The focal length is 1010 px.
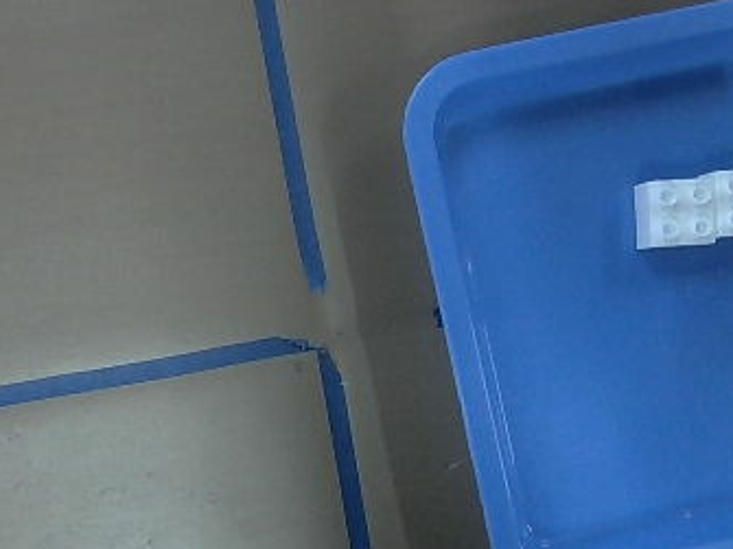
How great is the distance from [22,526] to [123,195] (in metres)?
0.169

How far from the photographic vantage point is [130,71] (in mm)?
496

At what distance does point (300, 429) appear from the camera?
0.499m

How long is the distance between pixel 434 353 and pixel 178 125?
0.169m

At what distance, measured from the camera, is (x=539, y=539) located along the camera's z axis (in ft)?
1.662

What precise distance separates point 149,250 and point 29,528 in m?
0.148

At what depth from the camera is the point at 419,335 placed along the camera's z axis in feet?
1.660

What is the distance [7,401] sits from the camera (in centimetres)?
48.4

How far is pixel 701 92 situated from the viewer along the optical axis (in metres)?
0.522

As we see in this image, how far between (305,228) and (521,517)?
0.588 feet

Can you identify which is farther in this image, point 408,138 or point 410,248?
point 410,248

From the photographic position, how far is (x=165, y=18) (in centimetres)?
49.8

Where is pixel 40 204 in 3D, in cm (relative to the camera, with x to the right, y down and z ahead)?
(-15.9, -3.4, 48.9)

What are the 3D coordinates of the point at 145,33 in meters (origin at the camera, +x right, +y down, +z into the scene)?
(-0.108, -0.118, 0.497)

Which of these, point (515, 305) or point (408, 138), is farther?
point (515, 305)

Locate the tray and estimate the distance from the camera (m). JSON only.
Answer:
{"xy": [659, 447], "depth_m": 0.516}

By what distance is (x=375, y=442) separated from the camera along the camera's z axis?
0.502 metres
